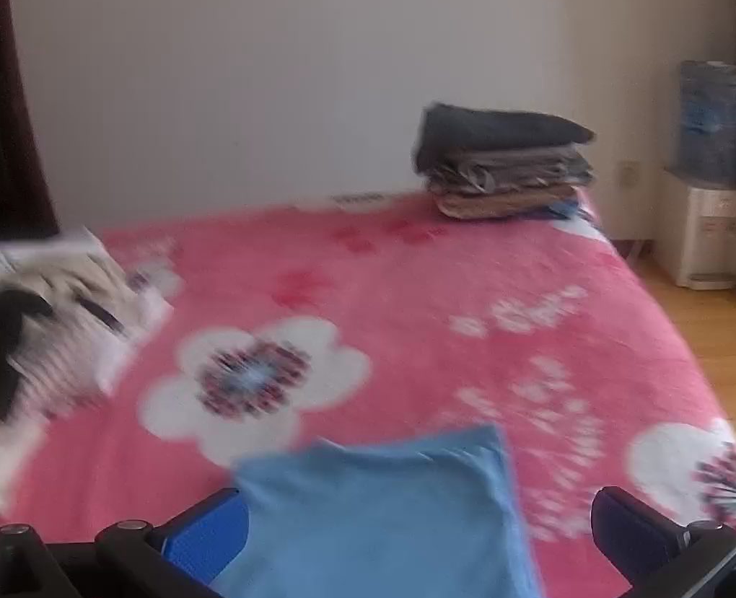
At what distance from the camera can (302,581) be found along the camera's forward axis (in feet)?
1.070

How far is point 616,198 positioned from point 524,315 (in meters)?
1.359

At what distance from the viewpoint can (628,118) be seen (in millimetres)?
1572

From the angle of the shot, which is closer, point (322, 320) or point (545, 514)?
point (545, 514)

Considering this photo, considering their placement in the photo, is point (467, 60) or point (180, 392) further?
point (467, 60)

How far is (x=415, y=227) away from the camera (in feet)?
2.892

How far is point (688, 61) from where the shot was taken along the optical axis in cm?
134.9

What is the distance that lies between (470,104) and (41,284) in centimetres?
141.5

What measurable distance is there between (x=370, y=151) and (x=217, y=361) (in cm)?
127.6

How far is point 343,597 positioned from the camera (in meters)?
0.310

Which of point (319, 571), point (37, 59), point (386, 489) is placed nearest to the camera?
point (319, 571)

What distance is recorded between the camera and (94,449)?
1.608 ft

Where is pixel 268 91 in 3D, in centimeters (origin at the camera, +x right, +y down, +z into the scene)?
(-33.4, -68.4, 166.8)

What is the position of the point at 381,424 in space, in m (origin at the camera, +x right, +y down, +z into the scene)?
(0.011, 0.112, 0.473)

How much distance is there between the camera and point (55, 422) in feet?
1.756

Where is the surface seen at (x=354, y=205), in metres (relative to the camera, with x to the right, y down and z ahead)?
(-0.027, -0.177, 1.018)

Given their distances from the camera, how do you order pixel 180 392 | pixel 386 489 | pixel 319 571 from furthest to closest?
pixel 180 392 → pixel 386 489 → pixel 319 571

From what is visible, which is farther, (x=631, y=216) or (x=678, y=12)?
(x=631, y=216)

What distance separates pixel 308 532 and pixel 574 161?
26.76 inches

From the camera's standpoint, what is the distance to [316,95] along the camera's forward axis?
1.665m

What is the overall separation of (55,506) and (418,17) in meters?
1.589

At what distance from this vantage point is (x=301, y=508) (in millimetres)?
386

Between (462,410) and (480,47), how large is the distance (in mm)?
1418
